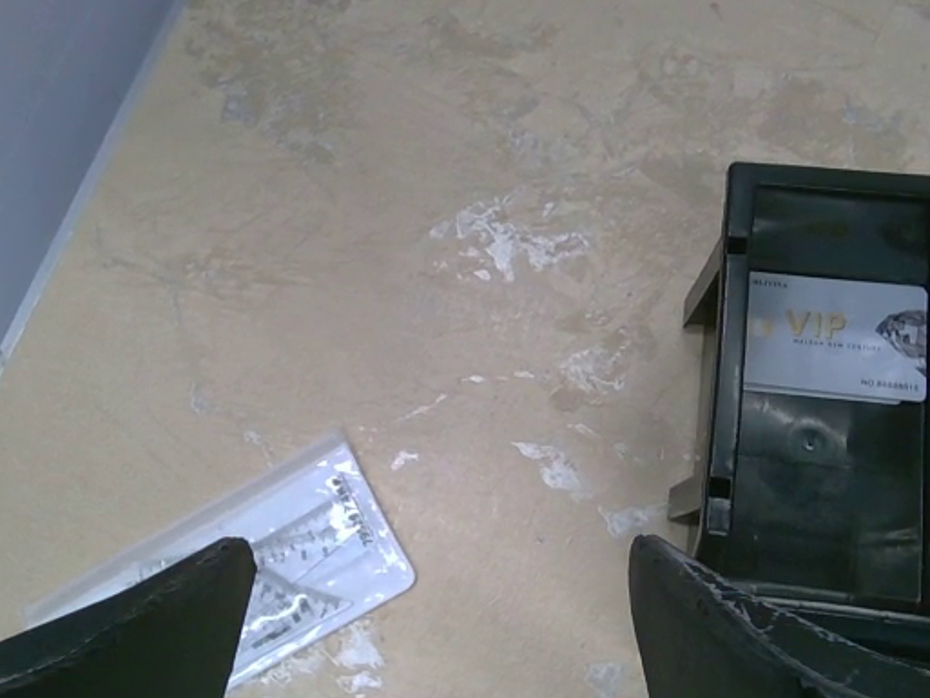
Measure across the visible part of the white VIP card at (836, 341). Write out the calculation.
Physical size ≈ 5.5 cm
Opposite edges: (832, 396), (842, 280)
Size in the image = sqrt((842 - 832)^2 + (396 - 280)^2) = 116 px
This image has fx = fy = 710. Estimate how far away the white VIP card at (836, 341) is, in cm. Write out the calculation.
Depth = focal length * physical size / size in the image = 710 * 5.5 / 116 = 33.7 cm
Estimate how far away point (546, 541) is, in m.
0.32
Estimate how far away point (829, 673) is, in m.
0.08
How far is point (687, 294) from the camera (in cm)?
32.3
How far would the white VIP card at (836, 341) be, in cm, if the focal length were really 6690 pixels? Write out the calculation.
Depth = focal length * physical size / size in the image = 6690 * 5.5 / 116 = 317.2 cm
